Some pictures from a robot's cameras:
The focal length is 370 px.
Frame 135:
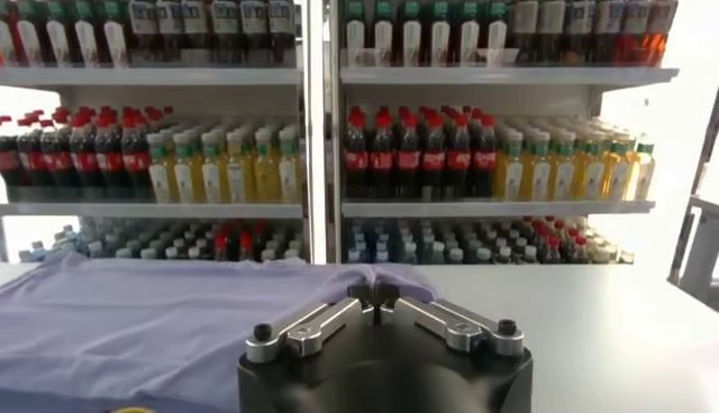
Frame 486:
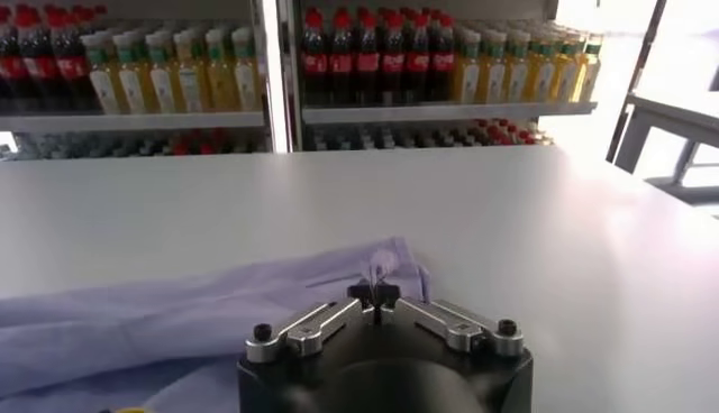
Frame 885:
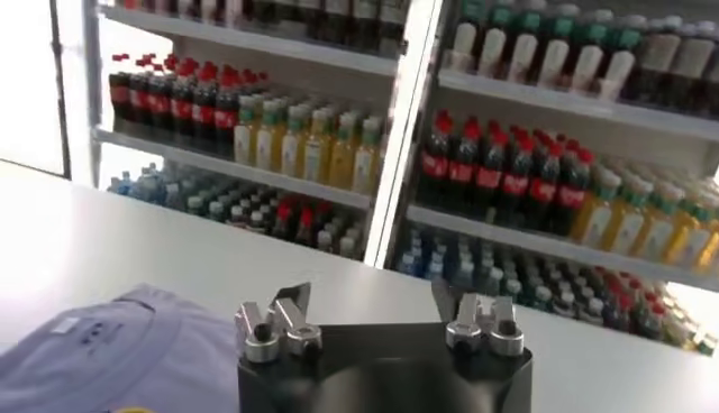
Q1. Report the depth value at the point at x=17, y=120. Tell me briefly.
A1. Around 213.6 centimeters.

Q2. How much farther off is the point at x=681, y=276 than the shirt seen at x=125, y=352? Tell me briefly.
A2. Approximately 63.6 centimeters.

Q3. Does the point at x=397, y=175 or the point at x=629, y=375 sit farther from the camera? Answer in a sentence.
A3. My answer is the point at x=397, y=175.

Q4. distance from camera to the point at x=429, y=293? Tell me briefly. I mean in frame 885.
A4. 47.0 centimeters from the camera.

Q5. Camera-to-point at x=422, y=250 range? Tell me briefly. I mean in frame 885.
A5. Roughly 118.6 centimeters from the viewpoint.

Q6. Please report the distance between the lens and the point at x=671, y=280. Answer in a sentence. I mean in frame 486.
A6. It's 30.6 centimeters away.

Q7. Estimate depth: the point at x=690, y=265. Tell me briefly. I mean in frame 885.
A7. Approximately 93.3 centimeters.

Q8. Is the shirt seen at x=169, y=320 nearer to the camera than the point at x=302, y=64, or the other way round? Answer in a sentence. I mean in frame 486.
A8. The shirt seen at x=169, y=320 is closer.

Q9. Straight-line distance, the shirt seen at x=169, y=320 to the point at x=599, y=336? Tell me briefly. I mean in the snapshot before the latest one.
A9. Straight line: 28.7 centimeters.

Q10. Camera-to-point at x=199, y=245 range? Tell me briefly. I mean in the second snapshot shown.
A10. Around 34.2 centimeters.

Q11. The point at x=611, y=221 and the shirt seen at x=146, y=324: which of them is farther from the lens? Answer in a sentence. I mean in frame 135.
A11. The point at x=611, y=221 is the farther one.

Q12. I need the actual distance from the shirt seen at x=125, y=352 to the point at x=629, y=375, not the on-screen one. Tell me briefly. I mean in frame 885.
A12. Best guess: 48.5 centimeters.

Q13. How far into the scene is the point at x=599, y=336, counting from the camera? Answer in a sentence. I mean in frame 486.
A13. It's roughly 25.4 centimeters from the lens.

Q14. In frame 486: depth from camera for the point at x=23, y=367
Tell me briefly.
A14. Estimated at 21.4 centimeters.

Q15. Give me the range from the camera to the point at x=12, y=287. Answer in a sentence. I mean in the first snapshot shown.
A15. The camera is 46.1 centimeters from the point at x=12, y=287.

